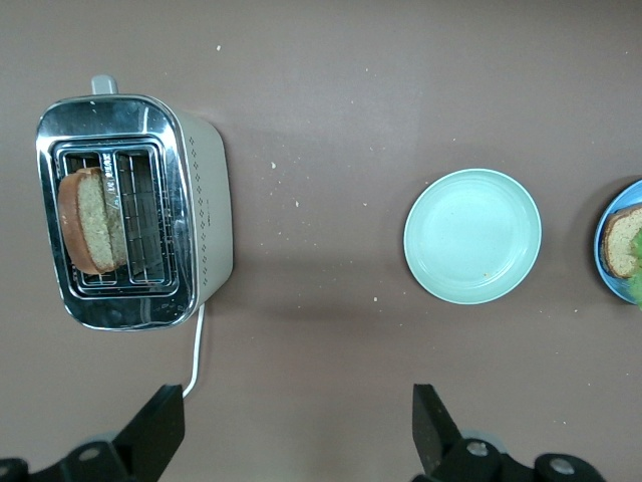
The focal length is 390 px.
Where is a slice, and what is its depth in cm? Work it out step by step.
Position in the image: (92, 231)
Opposite edges: (77, 171), (103, 273)
Span in pixels = sqrt((103 - 77)**2 + (273 - 171)**2) = 105 px
Actual span ~ 10.1 cm
Distance = focal length * actual span / span in pixels = 390 * 10.1 / 105 = 37.5 cm
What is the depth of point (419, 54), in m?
0.540
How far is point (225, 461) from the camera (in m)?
0.656
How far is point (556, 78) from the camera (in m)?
0.543
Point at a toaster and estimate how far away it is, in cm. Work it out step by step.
Position in the image: (158, 155)
Opposite edges: (121, 94), (156, 328)
Span in pixels = sqrt((156 - 121)**2 + (328 - 94)**2) = 237 px
Actual span ~ 24.2 cm
Distance = focal length * actual span / span in pixels = 390 * 24.2 / 237 = 39.8 cm
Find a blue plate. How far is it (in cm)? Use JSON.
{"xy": [623, 200], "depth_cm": 55.9}
